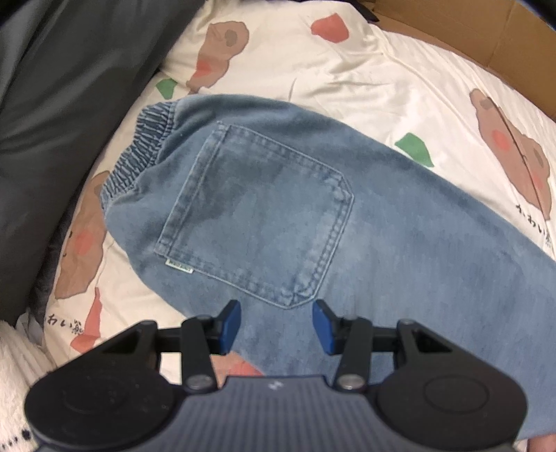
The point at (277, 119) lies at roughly 10.0 inches from the camera.
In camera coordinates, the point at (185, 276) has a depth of 9.7 inches.
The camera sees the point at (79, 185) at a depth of 12.7 inches.
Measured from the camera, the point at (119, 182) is 10.0 inches away.
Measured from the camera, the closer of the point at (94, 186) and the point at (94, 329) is the point at (94, 329).
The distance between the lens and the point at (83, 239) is 11.8 inches.
